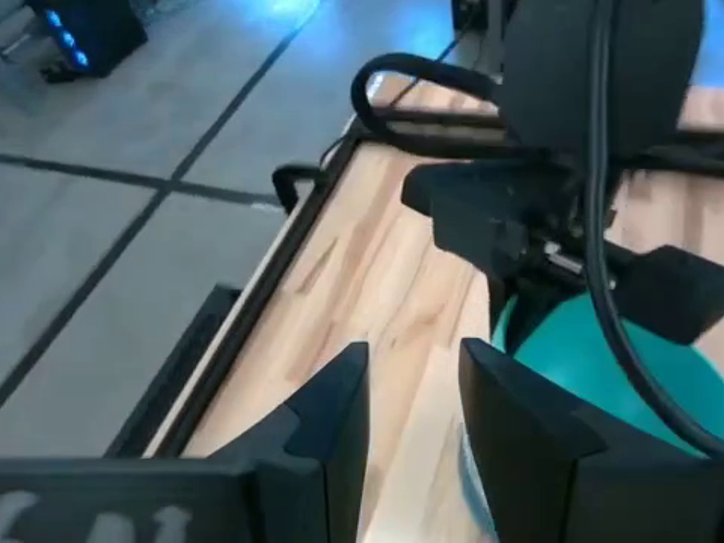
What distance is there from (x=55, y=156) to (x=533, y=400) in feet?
10.556

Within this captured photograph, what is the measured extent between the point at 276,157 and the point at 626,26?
7.250ft

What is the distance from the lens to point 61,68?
323.5 cm

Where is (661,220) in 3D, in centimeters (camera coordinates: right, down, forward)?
(36.6, -6.2, 59.0)

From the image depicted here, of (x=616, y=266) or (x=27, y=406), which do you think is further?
(x=27, y=406)

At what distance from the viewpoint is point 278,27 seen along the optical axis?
306.0 centimetres

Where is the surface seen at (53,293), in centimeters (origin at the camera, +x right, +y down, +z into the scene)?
(-128.4, 9.1, 203.1)

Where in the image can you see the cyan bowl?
(589, 362)

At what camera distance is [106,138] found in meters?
2.706

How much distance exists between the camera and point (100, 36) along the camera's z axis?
3076 millimetres

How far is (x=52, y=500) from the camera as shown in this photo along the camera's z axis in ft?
0.118

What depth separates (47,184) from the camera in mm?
2539

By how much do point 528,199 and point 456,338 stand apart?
35.8 cm

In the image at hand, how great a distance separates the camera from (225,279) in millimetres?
1861

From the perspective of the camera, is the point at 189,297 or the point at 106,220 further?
the point at 106,220

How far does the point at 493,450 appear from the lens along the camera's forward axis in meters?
0.084

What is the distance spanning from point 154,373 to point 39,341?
0.575m

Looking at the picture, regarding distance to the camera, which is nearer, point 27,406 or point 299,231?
point 299,231
